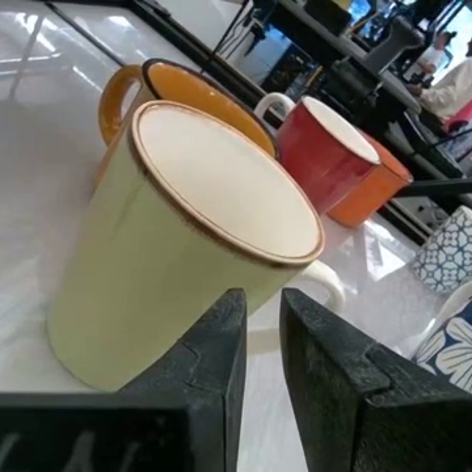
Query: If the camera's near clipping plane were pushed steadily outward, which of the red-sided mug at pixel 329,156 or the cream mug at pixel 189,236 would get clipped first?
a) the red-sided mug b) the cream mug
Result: b
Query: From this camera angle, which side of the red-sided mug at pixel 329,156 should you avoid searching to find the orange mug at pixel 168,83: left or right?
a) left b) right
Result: b
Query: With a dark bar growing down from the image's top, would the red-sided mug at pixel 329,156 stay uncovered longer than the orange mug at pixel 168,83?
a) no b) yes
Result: b
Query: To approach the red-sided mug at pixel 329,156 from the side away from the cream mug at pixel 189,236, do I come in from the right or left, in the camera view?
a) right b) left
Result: a
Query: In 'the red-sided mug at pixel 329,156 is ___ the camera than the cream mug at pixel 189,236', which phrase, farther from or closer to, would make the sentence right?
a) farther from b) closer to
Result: a
